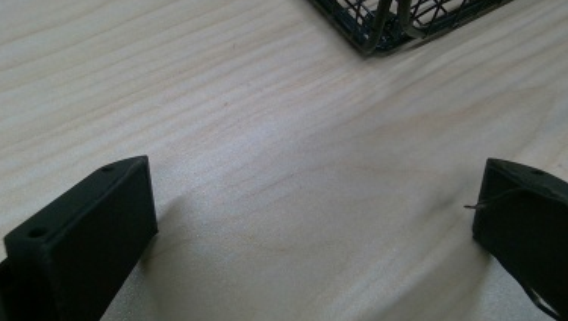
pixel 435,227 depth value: 9.8cm
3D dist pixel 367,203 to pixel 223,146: 5.0cm
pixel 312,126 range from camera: 11.3cm
